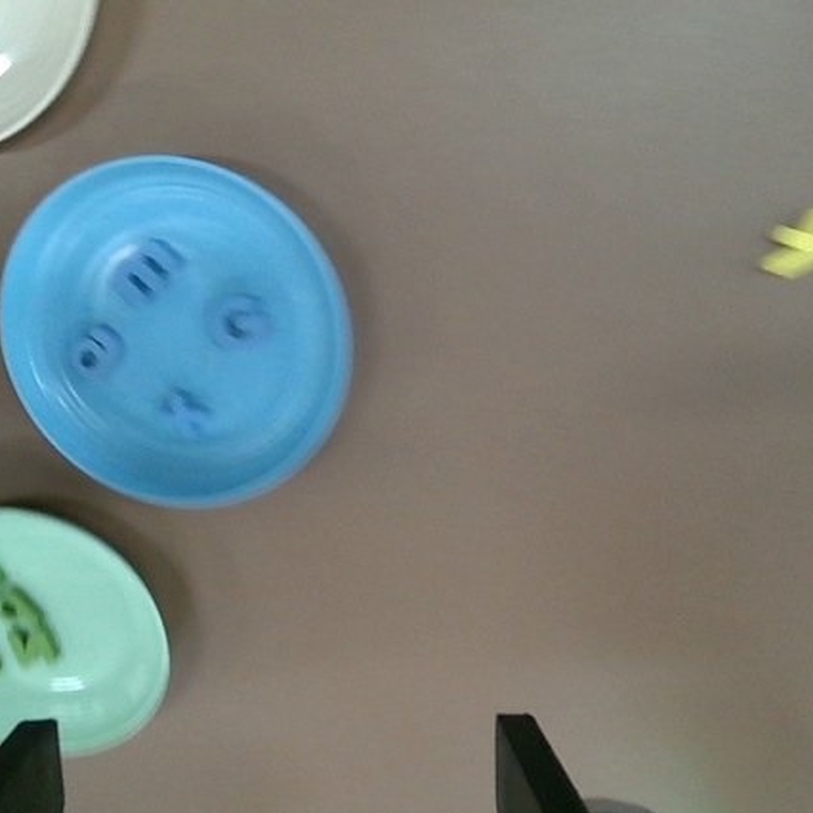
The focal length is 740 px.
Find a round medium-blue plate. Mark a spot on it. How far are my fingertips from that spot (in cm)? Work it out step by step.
Where the fingertips would meet: at (278, 730), depth ≈ 16.4 cm
Round medium-blue plate: at (176, 338), depth ≈ 43.0 cm
Forward = object depth − fingertip depth = 43.0 − 16.4 = 26.6 cm
Right of the fingertips ≈ -7.7 cm
Down from the fingertips ≈ -13.1 cm
Total distance = √(forward² + right² + down²) = √(26.6² + (-7.7)² + (-13.1)²) = 30.6 cm
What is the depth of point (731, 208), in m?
0.383
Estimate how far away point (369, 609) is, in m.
0.495
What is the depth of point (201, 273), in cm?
41.5
